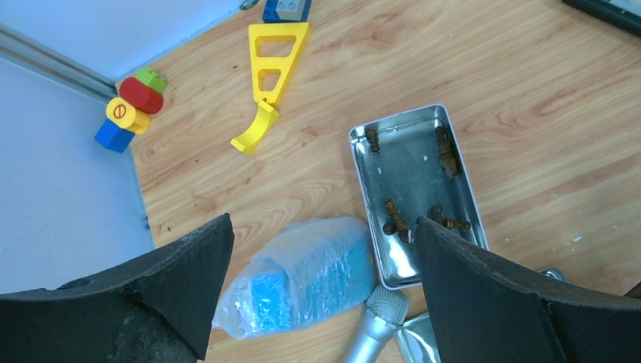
The side-to-side move that centers the gripper on the yellow toy at (246,141) is four inches left.
The lateral offset of the metal tray at (404,177) from the gripper fingertips is four inches right.
The forward distance from the fingertips along the gripper's axis to the metal tray at (404,177) is seven inches.
Distance from the fingertips to the silver microphone at (385,308): ten inches.
